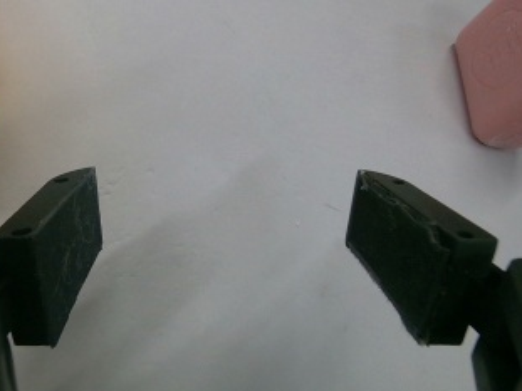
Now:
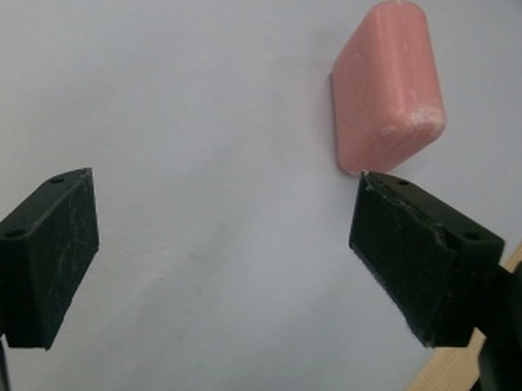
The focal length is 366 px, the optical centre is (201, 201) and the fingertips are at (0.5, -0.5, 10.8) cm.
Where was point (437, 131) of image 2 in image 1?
out of view
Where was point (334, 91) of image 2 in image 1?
[461, 59]
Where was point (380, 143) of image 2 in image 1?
out of view
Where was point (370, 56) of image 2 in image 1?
out of view
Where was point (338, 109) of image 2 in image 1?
[471, 76]
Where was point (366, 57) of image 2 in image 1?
out of view
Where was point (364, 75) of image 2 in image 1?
out of view
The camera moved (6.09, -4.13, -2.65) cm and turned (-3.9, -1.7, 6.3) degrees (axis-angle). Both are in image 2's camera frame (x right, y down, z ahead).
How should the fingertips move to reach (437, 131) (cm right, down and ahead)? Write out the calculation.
Same point in image 1: out of view, so can't triangulate
Estimated depth ≈ 15.8 cm
Right of the camera = (x - centre x) * depth / focal length = (437 - 201) * 15.8 / 366 = 10.2 cm
Down from the camera = (y - centre y) * depth / focal length = (131 - 201) * 15.8 / 366 = -3.0 cm
From the fingertips = (right, down, depth) - fingertips = (10.2, -3.0, 15.8) - (0.5, -0.5, 10.8) = (9.7, -2.5, 5.0) cm
Would closing now pinch that exact spot? no
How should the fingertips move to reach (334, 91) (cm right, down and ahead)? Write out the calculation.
Same point in image 1: (461, 59)
Lens distortion: small
Corrected for the turn = (461, 59) rotated by (3.9, 1.7, -6.3) degrees = (467, -4)
Shift in x = 467 - 334 = 133 px
Pixels from centre = 467 - 201 = 266 px
Depth = (focal length * move right - pixels from centre * move ahead) / shift = (366 * 6.09 - 266 * (-2.65)) / 133 = (2228.94 - (-704.9)) / 133 = 2933.84 / 133 = 22.1 cm
Right of the camera = (x - centre x) * depth / focal length = (334 - 201) * 22.1 / 366 = 8.0 cm
Down from the camera = (y - centre y) * depth / focal length = (91 - 201) * 22.1 / 366 = -6.6 cm
From the fingertips = (right, down, depth) - fingertips = (8.0, -6.6, 22.1) - (0.5, -0.5, 10.8) = (7.5, -6.1, 11.3) cm
Would closing now pinch that exact spot? no
